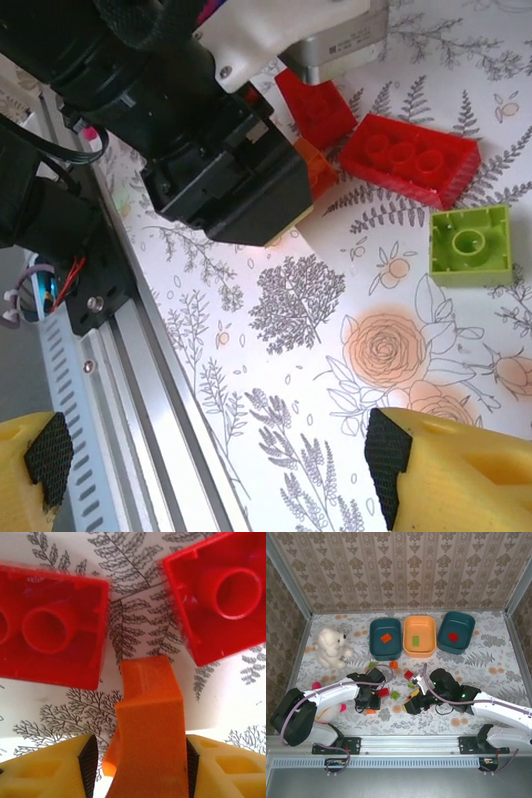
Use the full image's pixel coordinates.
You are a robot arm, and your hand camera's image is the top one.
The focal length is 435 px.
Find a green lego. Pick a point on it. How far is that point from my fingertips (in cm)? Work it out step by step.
Where the fingertips would meet: pixel (219, 430), depth ≈ 9.3 cm
Green lego: pixel (469, 244), depth ≈ 19.7 cm
Forward = object depth − fingertip depth = 19.7 − 9.3 = 10.4 cm
Right of the fingertips ≈ 11.6 cm
Down from the fingertips ≈ -4.5 cm
Straight-line distance = √(forward² + right² + down²) = √(10.4² + 11.6² + (-4.5)²) = 16.2 cm
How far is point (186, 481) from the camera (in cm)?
25.9
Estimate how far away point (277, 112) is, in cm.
32.1
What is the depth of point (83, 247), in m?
0.38
